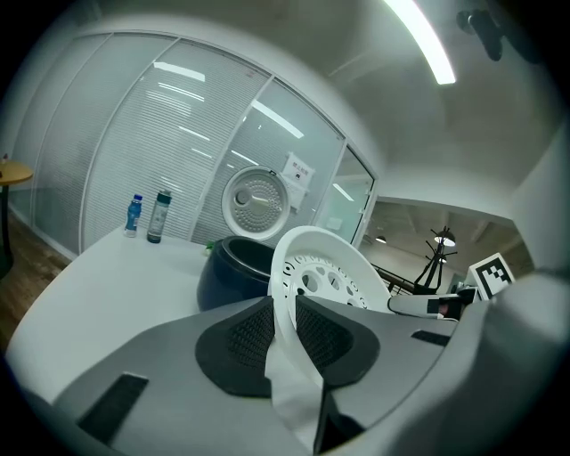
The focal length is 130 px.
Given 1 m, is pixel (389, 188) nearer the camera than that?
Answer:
No
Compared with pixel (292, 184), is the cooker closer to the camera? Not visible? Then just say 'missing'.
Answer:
Yes
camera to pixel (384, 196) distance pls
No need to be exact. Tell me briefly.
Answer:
Roughly 1.9 m.
